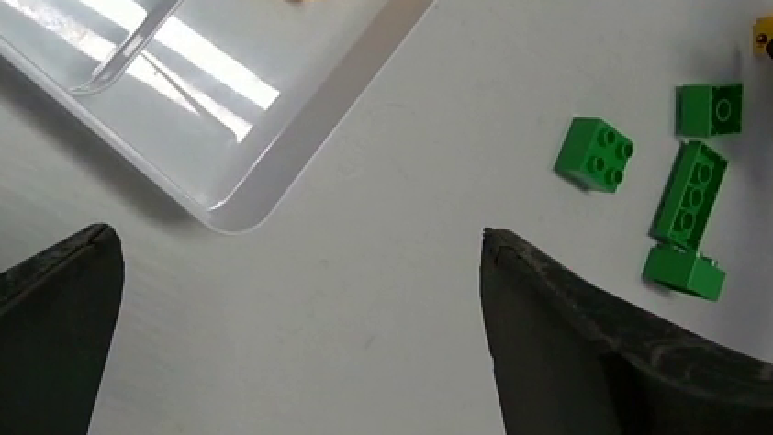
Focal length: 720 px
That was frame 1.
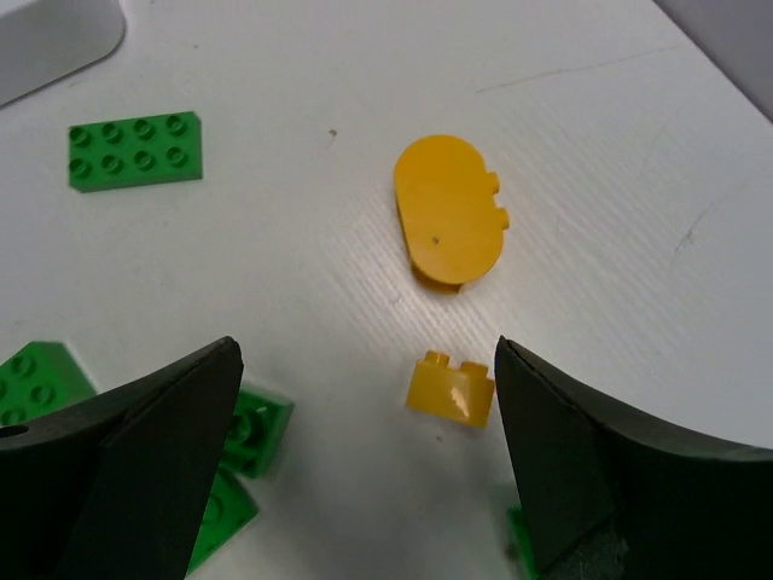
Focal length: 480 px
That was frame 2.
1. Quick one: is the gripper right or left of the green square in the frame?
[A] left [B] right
B
